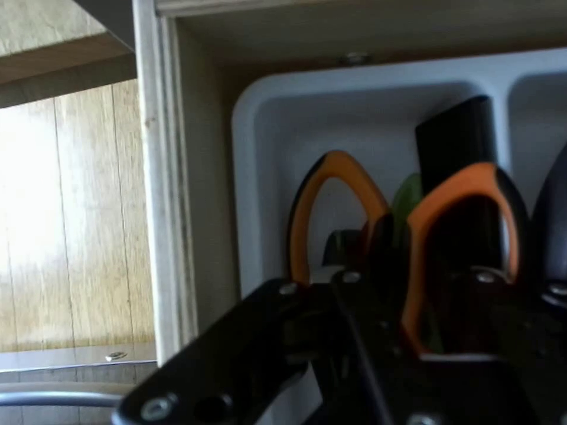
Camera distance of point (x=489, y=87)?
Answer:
~5.6 inches
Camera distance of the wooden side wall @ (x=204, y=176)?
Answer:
~5.4 inches
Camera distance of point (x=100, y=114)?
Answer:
~39.3 inches
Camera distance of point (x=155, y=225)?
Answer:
~4.9 inches
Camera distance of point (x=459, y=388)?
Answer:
~3.4 inches
